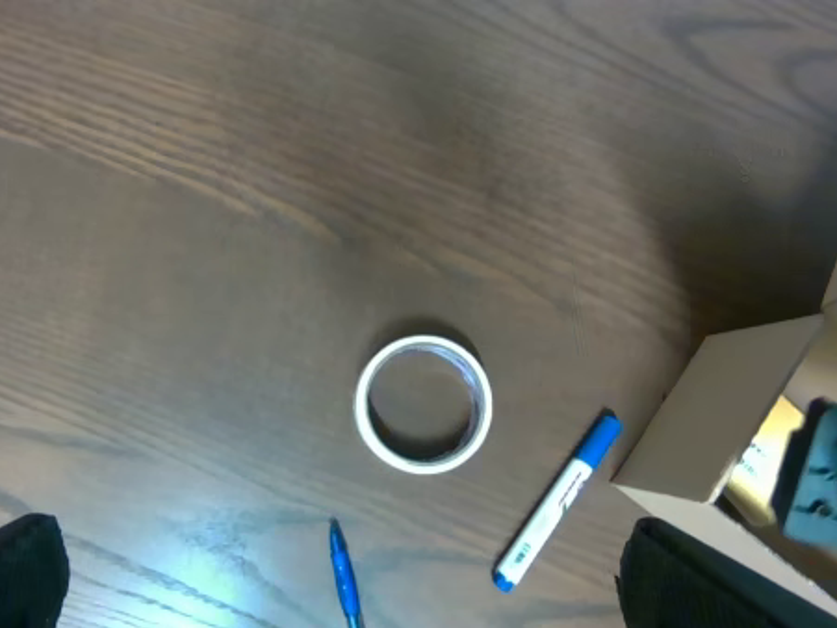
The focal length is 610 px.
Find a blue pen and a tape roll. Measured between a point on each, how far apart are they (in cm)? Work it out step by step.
Blue pen: pixel (542, 523), depth ≈ 40.4 cm
Tape roll: pixel (414, 344), depth ≈ 41.6 cm
Offset across the image ≈ 14.6 cm
Depth offset = 41.6 - 40.4 = 1.2 cm
Distance = √(offset across the image² + depth offset²) = √(14.6² + 1.2²) = 14.6 cm
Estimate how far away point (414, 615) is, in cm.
40.2
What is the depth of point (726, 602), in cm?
7.0
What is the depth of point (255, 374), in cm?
41.7
